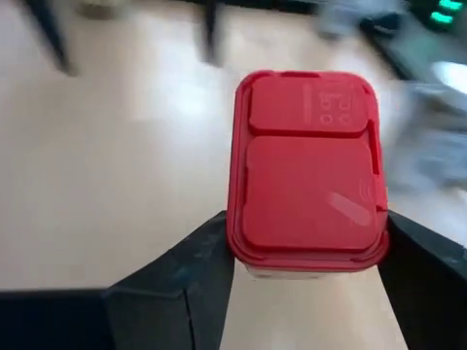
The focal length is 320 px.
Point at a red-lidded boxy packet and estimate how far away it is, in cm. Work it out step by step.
Pixel: (309, 165)
Opposite edges: (230, 174), (382, 174)
Size in pixels = 382 − 230 = 152 px
Physical size ≈ 4.4 cm
Distance = focal length × physical size / size in pixels = 320 × 4.4 / 152 = 9.3 cm
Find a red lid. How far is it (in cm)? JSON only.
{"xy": [253, 255], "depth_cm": 8.4}
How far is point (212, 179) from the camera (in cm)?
25.8
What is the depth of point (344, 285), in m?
0.23
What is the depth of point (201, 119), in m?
0.30
